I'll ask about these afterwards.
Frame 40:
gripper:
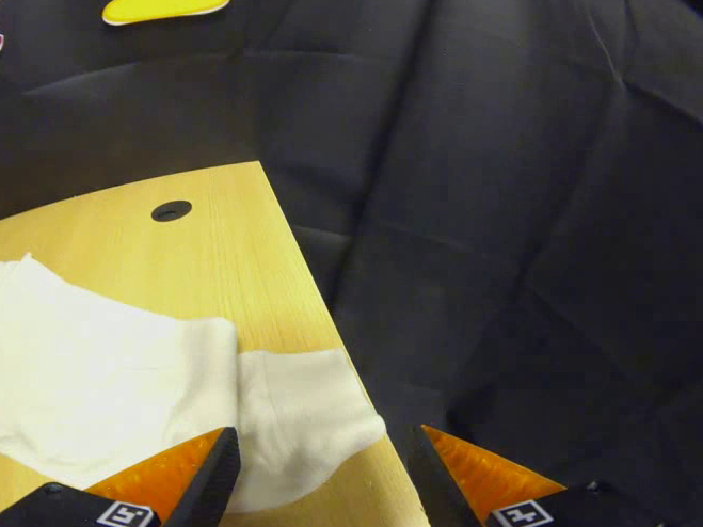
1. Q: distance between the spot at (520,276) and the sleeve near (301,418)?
40.1 centimeters or so.
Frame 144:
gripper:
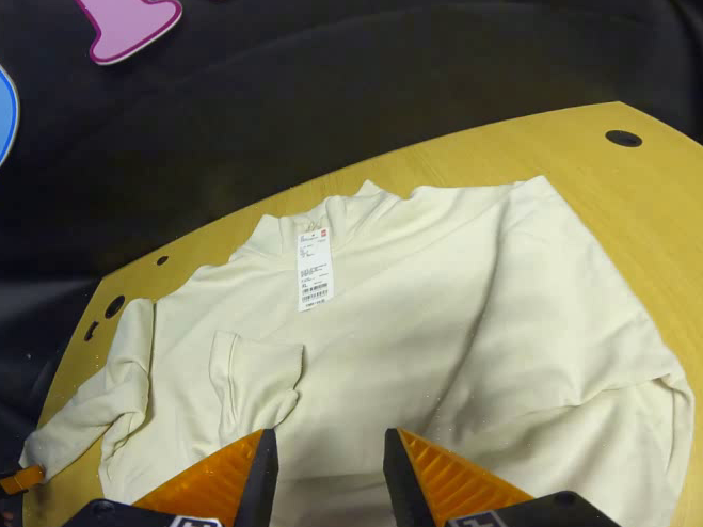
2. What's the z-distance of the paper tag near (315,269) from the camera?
The depth is 36.0 centimeters.
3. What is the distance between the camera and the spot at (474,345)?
It's 20.6 centimeters away.
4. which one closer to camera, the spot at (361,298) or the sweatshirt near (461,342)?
The sweatshirt near (461,342) sits closer.
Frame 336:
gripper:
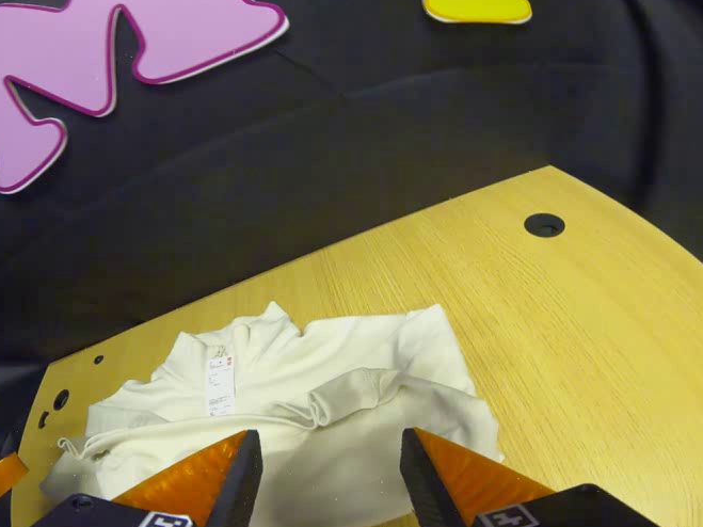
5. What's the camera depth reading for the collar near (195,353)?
38.8 centimeters from the camera.
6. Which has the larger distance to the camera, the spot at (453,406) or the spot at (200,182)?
That would be the spot at (200,182).
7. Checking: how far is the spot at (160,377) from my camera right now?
Close to 37.4 centimeters.
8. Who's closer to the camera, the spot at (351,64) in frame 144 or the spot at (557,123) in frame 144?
The spot at (351,64) in frame 144, it seems.
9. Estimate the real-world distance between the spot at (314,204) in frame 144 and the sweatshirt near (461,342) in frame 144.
It's about 31.5 centimeters.
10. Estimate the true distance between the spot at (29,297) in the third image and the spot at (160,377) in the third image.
25.4 centimeters
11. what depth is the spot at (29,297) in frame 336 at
Approximately 33.1 centimeters.
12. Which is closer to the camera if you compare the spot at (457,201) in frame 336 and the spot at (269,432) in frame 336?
The closer one is the spot at (269,432) in frame 336.
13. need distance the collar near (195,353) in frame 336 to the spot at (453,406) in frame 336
About 32.0 centimeters apart.
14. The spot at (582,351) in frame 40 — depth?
That's 38.5 centimeters.
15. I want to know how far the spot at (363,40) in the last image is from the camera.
29.5 centimeters.
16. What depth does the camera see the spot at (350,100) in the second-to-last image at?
The depth is 40.3 centimeters.
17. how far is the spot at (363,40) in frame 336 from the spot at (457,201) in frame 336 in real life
It comes to 30.0 centimeters.
